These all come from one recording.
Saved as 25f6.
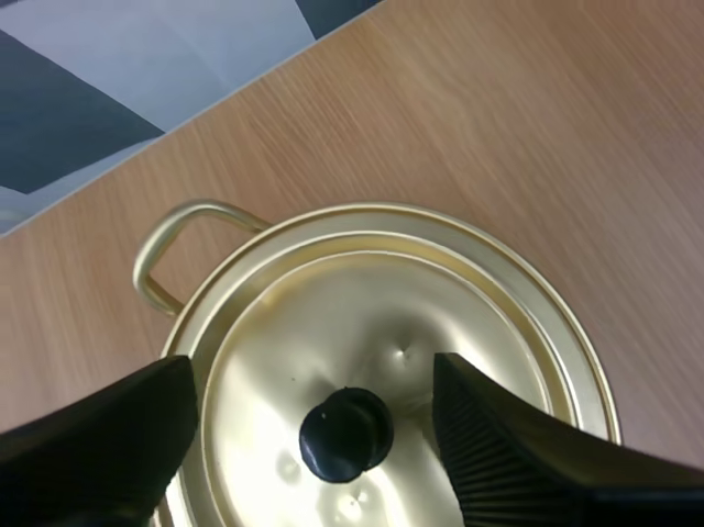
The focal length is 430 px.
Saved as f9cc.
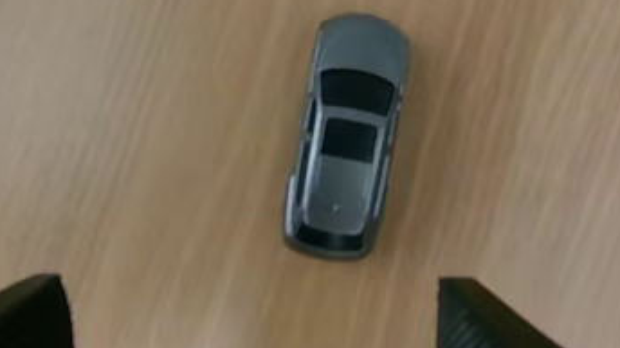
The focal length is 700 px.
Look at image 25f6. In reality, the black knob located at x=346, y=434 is 30mm wide.
